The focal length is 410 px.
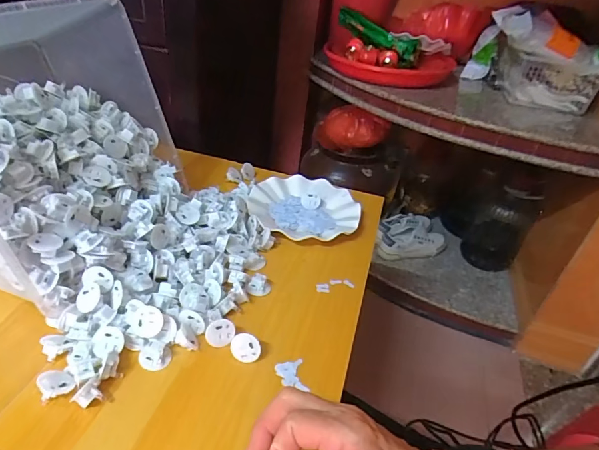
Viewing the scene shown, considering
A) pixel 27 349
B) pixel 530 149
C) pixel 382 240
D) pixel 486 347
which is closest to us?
pixel 27 349

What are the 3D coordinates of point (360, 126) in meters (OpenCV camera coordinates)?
(0.181, -0.294, 1.237)

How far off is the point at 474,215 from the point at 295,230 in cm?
99.3

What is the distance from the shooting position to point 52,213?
0.435 meters

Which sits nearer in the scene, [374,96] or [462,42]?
[374,96]

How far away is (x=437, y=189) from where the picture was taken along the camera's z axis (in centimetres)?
151.0

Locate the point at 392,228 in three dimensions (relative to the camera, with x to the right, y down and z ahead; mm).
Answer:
(301, 11, 1359)

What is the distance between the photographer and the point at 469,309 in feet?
3.883

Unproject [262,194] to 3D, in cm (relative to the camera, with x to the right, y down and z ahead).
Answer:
(-6.5, -5.3, 70.7)

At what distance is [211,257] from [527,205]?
0.986 m

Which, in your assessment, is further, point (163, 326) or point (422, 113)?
point (422, 113)

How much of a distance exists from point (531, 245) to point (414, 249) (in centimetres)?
32.1

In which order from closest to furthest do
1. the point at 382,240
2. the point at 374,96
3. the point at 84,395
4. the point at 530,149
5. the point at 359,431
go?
the point at 359,431 → the point at 84,395 → the point at 530,149 → the point at 374,96 → the point at 382,240

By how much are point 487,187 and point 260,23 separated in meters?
0.861

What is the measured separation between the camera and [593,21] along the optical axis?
115.7cm

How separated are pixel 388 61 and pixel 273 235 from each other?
678 millimetres

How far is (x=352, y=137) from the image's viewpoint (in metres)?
1.252

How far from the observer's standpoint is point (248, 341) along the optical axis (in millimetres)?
438

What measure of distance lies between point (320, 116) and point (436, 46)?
1.613 ft

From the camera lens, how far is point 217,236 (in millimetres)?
571

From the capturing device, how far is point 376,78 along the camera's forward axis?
103.2 centimetres

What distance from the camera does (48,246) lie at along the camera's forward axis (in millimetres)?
422

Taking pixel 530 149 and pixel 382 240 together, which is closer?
pixel 530 149
